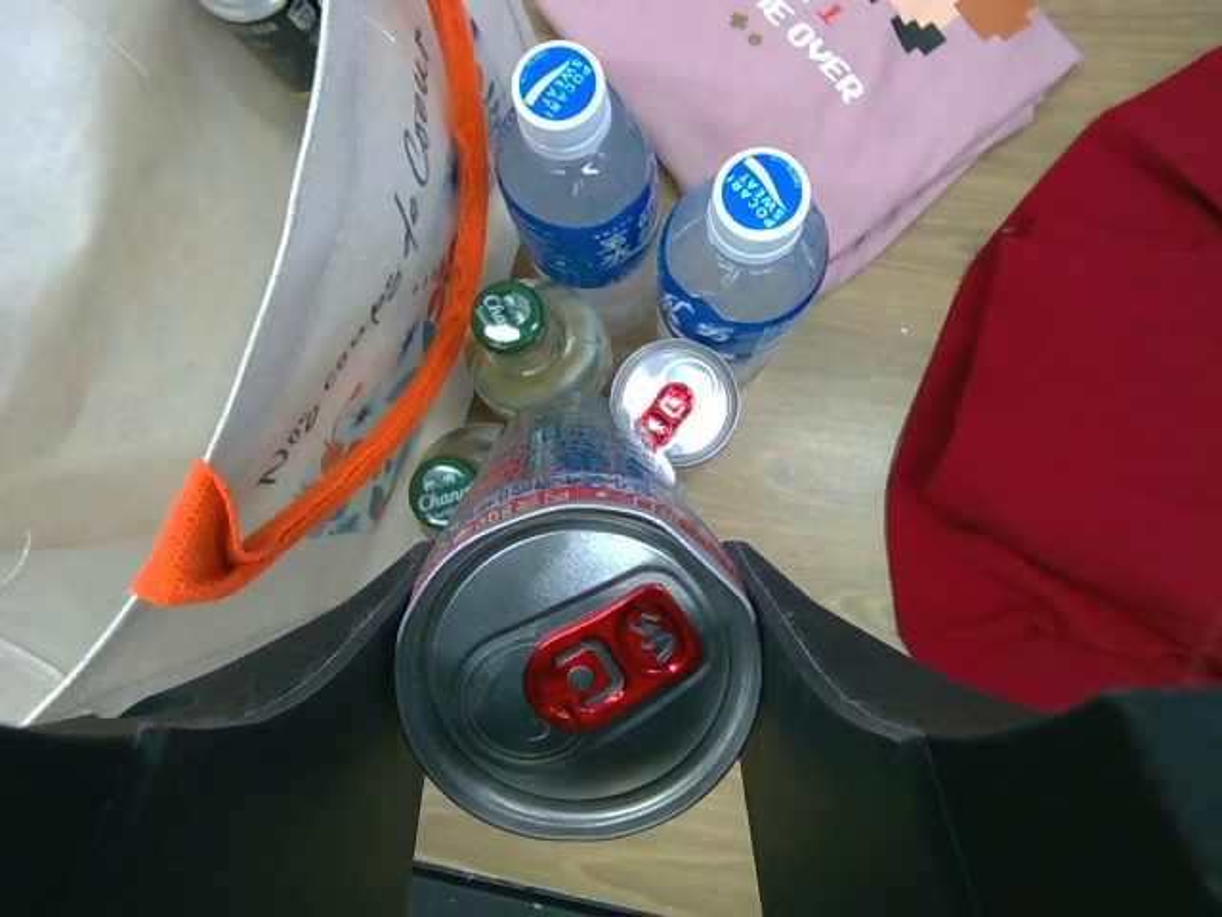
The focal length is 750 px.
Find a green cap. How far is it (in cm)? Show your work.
Position in the image: (506, 323)
Opposite edges: (507, 281), (507, 352)
Apparent size = 352 - 281 = 71 px
Physical size ~ 2.6 cm
Distance from the camera = focal length * physical size / apparent size = 750 * 2.6 / 71 = 27.5 cm
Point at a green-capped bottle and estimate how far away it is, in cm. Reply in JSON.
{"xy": [537, 344], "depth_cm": 27.9}
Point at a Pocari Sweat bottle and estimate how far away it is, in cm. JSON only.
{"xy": [575, 161], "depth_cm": 25.3}
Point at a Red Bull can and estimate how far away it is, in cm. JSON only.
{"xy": [579, 648], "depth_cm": 10.4}
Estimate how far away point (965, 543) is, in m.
0.402
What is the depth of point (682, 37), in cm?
42.1
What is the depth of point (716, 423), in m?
0.296
